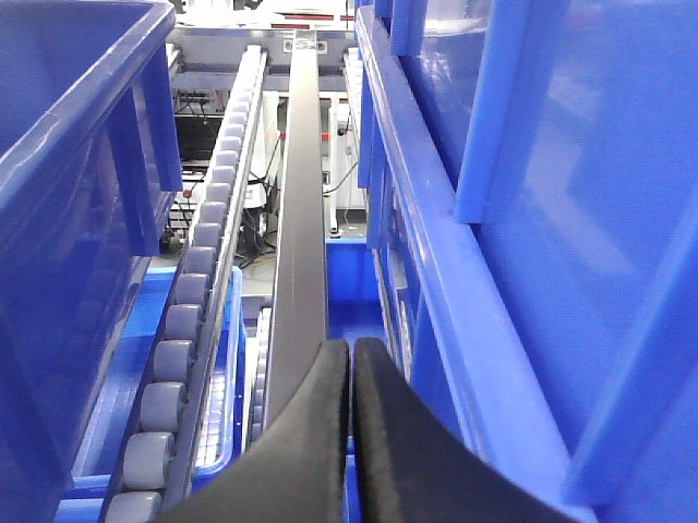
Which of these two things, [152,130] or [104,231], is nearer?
[104,231]

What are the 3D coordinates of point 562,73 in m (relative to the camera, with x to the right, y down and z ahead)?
(0.052, -0.041, 0.131)

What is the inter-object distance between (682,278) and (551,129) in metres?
0.07

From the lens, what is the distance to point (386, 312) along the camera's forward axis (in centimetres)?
43.4

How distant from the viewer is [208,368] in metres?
0.38

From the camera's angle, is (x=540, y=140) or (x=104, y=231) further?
(x=104, y=231)

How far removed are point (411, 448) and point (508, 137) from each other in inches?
4.50

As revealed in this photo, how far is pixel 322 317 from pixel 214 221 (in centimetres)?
18.4

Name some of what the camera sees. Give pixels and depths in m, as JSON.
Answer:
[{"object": "roller track", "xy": [197, 295], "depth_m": 0.414}]

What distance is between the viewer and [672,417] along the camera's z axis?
8.8 centimetres

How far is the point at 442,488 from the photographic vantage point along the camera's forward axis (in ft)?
0.21

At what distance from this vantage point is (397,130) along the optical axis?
261 millimetres

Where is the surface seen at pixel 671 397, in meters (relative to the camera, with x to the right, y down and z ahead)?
(0.052, 0.025, 0.087)

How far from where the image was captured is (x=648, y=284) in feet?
0.34

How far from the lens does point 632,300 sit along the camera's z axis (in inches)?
4.06

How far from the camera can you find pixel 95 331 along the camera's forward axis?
1.084ft

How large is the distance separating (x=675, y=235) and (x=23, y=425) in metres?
0.26

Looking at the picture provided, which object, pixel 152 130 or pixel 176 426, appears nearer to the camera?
pixel 176 426
